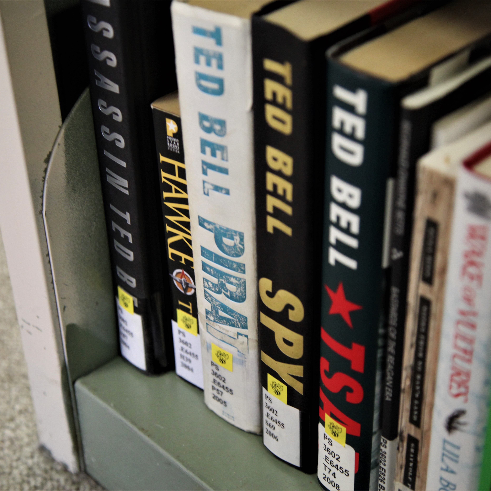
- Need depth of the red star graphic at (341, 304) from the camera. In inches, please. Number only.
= 20.9
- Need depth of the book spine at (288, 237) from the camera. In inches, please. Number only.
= 21.2
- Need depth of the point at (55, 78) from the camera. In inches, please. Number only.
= 23.7
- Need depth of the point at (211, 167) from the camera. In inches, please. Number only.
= 22.0
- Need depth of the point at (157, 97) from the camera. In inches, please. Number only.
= 23.5
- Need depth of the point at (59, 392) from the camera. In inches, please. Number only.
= 27.6
